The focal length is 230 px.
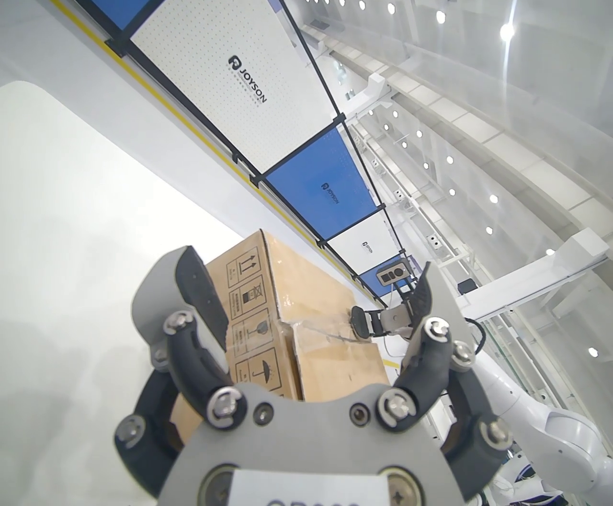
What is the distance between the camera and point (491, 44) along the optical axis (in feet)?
12.77

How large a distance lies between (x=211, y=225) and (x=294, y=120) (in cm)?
211.4

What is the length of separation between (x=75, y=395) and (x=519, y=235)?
6.83 metres

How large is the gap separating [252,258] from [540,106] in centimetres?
611.1

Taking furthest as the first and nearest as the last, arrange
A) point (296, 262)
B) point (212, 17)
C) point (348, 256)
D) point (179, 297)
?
point (348, 256) > point (212, 17) > point (296, 262) > point (179, 297)

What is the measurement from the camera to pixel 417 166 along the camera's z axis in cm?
708.4

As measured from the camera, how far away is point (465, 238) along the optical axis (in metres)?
6.14

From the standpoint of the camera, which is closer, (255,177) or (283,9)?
(283,9)

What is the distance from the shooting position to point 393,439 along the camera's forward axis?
0.05 metres

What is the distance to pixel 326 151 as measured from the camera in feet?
8.18

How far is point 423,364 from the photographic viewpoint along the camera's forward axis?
0.07 metres

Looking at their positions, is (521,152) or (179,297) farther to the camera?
(521,152)

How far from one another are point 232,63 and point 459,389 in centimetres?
240.0

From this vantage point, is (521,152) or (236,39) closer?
(236,39)

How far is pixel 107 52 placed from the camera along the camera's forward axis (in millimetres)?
1407

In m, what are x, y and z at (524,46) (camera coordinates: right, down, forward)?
(3.665, -3.592, 3.421)

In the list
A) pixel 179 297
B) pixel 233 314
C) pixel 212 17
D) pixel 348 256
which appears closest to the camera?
pixel 179 297

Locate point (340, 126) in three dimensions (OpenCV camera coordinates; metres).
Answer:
(0.285, -1.314, 2.359)

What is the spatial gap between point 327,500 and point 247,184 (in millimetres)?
2573

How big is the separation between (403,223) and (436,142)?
2348 mm

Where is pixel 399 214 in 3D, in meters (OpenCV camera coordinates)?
(2.523, -1.128, 6.716)

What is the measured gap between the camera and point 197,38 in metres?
1.59

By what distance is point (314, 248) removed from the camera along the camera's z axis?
10.706ft
